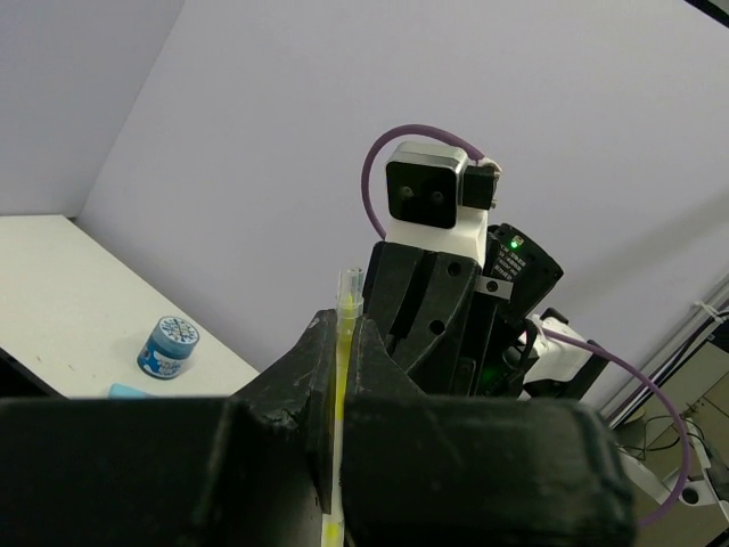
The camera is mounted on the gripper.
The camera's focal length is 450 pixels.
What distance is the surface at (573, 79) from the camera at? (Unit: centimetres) 65.7 centimeters
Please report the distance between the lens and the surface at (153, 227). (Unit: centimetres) 86.5 centimeters
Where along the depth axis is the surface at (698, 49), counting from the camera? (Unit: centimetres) 61.2 centimeters
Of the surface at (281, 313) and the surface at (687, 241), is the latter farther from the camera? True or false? False
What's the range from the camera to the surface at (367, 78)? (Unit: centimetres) 73.1 centimeters
